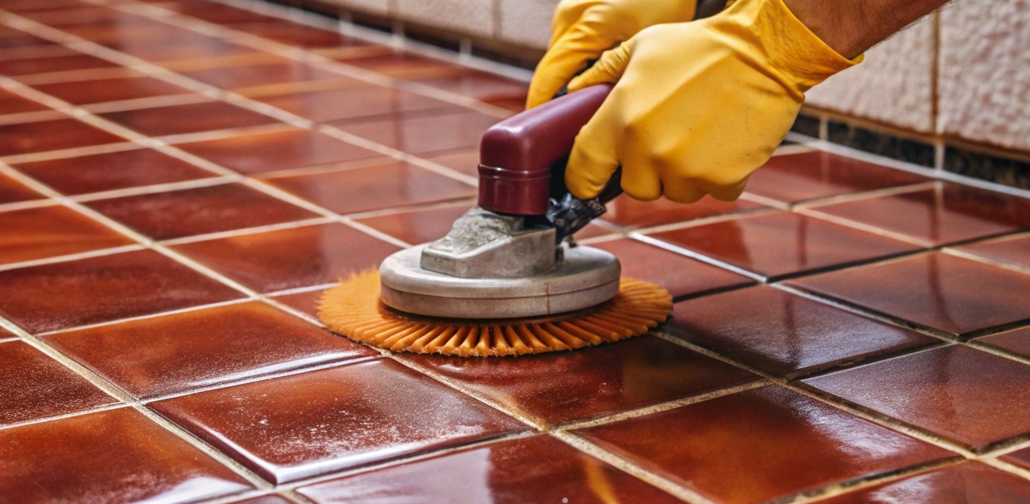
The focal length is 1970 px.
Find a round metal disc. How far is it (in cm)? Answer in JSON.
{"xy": [500, 294], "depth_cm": 112.9}
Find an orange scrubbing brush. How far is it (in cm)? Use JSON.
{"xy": [488, 335], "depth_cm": 113.7}
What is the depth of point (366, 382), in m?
1.089
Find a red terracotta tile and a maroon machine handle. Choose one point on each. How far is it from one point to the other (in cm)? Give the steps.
Red terracotta tile: pixel (336, 418), depth: about 103.8 cm
Maroon machine handle: pixel (531, 151), depth: about 110.8 cm
Difference in the image plane: about 17.8 cm
Depth difference = 110.8 - 103.8 = 7.0 cm
Total distance = sqrt(difference in the image plane^2 + depth difference^2) = sqrt(17.8^2 + 7.0^2) = 19.1 cm
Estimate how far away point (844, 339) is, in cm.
114.6
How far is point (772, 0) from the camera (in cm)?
107.1
